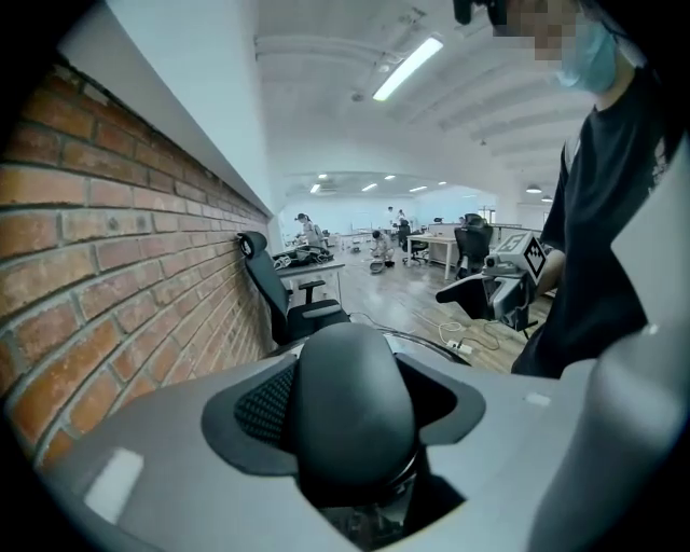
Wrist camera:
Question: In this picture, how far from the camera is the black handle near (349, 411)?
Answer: about 68 millimeters

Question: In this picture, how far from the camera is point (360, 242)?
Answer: about 5081 millimeters

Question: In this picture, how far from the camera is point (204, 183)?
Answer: about 513 millimeters

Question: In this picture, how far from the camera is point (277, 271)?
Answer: about 1532 millimeters

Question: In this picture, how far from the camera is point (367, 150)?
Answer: about 2568 millimeters

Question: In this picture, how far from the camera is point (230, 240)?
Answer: about 802 millimeters

